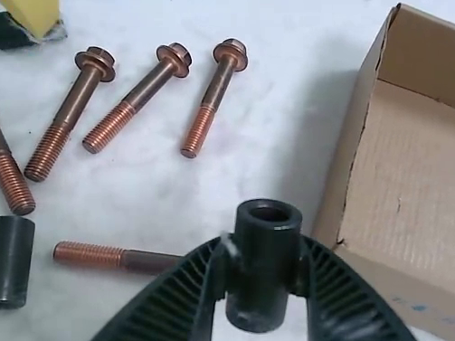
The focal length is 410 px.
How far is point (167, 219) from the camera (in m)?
0.200
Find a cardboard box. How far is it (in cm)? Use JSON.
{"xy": [441, 206], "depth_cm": 23.3}
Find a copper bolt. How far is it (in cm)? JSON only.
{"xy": [175, 57], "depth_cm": 22.7}
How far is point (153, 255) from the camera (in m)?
0.181
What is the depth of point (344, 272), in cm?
11.2
